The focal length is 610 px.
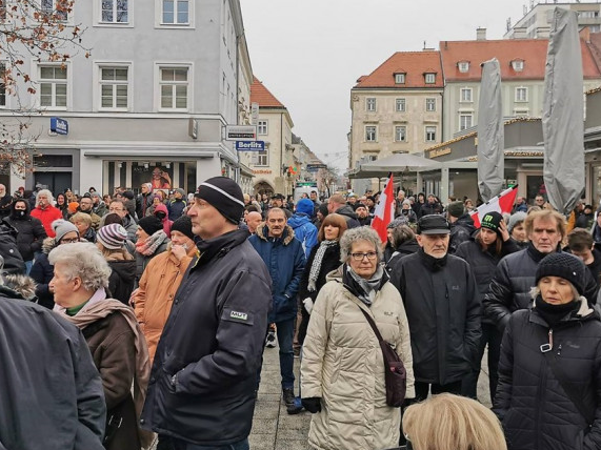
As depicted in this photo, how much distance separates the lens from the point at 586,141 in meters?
16.1

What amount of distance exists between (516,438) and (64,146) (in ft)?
76.1

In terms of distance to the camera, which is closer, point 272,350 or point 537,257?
point 537,257

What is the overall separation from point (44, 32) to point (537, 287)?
770 cm

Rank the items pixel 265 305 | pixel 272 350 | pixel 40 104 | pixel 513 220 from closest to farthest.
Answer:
pixel 265 305 → pixel 513 220 → pixel 272 350 → pixel 40 104

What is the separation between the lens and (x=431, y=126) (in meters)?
75.0

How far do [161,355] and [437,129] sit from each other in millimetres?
74944

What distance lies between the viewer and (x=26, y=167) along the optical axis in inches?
383

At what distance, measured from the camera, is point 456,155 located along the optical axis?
30.0 m

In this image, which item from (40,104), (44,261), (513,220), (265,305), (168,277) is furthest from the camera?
(40,104)

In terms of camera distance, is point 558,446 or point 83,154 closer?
point 558,446

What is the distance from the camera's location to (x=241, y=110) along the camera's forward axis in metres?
40.2

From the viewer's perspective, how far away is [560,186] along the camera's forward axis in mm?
7237

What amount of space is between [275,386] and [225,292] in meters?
4.00

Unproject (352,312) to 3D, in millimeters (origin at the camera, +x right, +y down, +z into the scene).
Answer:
(322, 551, 3856)

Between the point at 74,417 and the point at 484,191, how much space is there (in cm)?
913

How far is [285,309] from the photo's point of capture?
628cm

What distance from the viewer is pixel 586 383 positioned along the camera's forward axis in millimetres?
3201

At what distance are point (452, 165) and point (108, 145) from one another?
1308 cm

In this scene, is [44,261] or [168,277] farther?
[44,261]

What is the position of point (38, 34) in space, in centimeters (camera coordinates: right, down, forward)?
(-360, -262, 831)

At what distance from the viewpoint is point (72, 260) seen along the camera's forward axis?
3256 mm

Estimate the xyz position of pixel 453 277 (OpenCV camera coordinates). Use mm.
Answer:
(1168, 399, 4743)
